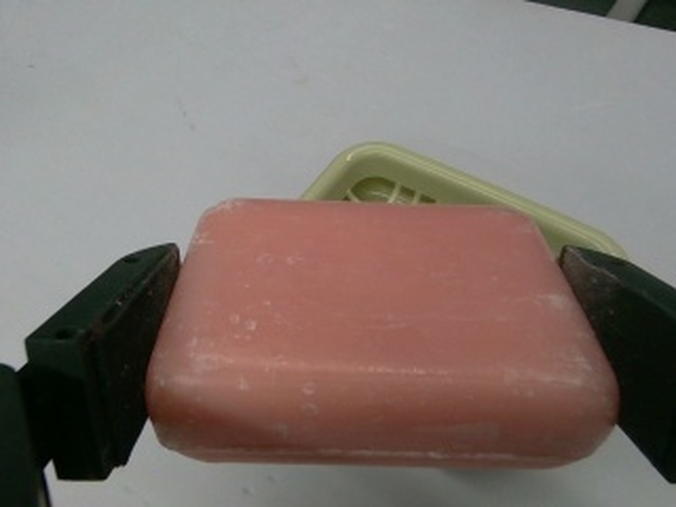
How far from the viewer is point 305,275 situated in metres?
0.08

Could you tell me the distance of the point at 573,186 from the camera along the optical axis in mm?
215

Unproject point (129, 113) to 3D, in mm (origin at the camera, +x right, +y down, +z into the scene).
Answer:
(-130, -88, 283)

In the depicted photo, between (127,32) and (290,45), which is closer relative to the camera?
(290,45)

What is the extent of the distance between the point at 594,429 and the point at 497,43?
259mm

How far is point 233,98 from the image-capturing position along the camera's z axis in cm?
27.7

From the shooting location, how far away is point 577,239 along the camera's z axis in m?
0.17

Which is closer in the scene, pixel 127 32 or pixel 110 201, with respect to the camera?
pixel 110 201

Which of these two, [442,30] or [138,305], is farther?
[442,30]

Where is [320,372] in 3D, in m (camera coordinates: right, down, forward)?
(-0.003, 0.018, 0.070)

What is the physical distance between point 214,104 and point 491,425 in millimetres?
257

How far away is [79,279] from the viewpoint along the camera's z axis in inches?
8.75

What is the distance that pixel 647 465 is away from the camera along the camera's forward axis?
15.4 centimetres

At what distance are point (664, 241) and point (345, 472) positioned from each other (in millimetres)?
161

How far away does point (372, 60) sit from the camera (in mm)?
279

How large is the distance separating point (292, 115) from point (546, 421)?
8.94 inches

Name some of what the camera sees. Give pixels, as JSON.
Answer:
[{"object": "soap", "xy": [379, 334]}]

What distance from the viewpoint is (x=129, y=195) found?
24.7 cm
